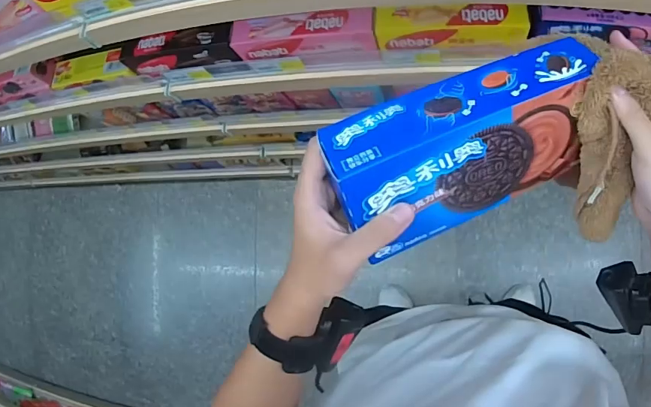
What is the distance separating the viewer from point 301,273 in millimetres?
330

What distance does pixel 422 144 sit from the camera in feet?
0.906

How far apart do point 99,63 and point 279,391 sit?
0.595m

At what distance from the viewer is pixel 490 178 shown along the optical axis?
12.29 inches

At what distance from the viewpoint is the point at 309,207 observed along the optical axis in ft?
1.057

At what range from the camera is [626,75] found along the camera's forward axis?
246 mm

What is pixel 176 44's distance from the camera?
1.974ft

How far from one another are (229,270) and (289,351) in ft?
3.828

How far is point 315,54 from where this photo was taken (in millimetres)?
611

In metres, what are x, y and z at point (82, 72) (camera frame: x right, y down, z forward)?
(-0.420, -0.204, 0.678)

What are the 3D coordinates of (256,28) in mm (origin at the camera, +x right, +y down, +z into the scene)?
(-100, -227, 583)

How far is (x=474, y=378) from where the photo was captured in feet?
1.048

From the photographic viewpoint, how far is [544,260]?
1.279 m

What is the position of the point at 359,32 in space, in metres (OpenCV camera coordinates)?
(0.036, -0.216, 0.562)
